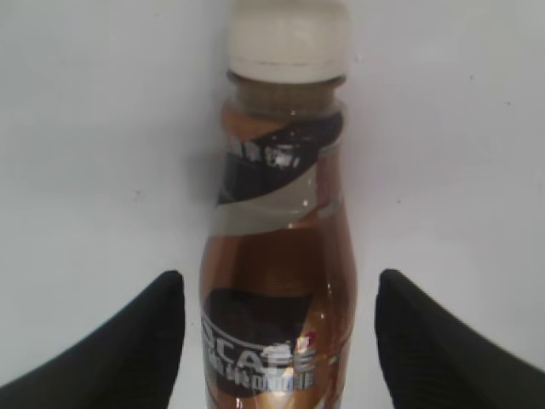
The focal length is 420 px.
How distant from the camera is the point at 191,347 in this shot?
21.4 cm

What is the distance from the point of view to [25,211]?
17.3 centimetres

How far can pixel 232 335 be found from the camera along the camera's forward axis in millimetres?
130

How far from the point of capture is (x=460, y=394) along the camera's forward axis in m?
0.071

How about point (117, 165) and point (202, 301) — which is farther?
point (117, 165)

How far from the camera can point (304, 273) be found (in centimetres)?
12.1

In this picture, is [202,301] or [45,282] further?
[45,282]

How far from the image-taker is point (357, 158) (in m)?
0.160

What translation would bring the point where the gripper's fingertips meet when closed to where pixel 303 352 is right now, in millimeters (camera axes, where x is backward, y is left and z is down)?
(-10, -7, 18)

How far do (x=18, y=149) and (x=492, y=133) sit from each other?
17.6 cm

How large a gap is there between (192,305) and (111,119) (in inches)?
3.74

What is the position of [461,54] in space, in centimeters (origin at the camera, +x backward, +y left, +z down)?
(-14.0, -6.3, -4.5)

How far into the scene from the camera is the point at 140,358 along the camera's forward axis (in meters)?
0.087

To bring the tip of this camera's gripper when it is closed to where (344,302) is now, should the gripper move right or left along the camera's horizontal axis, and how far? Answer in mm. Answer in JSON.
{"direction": "right", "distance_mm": 21}

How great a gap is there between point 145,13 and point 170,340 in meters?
0.099

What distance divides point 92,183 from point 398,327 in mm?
125

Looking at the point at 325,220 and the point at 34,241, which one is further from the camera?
the point at 34,241

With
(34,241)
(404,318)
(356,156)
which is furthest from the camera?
(34,241)

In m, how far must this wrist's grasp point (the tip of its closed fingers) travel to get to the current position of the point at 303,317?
0.011

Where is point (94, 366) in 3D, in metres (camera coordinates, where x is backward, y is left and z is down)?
(-0.073, 0.031, 0.031)

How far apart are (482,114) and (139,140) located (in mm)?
125

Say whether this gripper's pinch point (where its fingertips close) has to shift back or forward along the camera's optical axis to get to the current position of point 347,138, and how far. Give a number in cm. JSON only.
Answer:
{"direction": "forward", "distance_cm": 3.5}

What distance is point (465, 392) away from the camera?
6.9 cm

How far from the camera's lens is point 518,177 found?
0.537ft

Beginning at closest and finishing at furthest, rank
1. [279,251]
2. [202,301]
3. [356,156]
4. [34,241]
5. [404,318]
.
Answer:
[404,318], [279,251], [202,301], [356,156], [34,241]

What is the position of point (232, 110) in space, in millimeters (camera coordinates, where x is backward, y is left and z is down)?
(-113, 11, -22)
